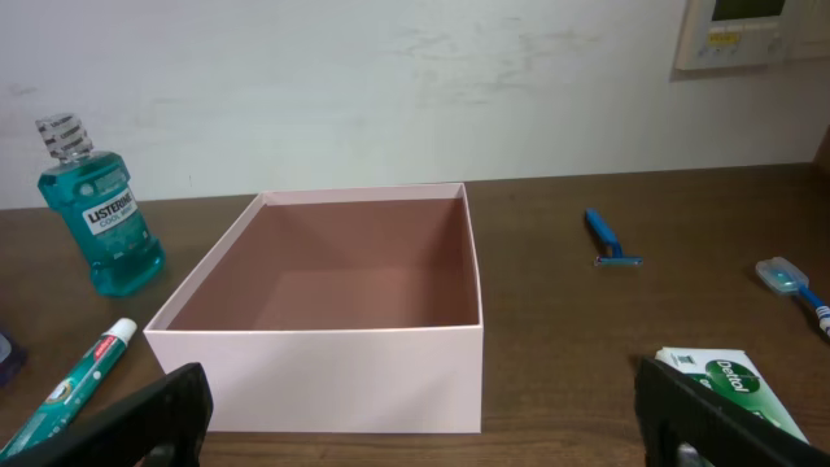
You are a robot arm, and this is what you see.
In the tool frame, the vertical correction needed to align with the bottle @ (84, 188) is 51 mm down.
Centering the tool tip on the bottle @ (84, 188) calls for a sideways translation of 301 mm to the left.
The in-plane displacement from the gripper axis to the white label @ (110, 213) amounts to 291 mm to the left and 79 mm down.
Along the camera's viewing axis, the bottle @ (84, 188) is 382 mm out.
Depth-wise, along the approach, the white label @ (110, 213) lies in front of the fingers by 299 mm.
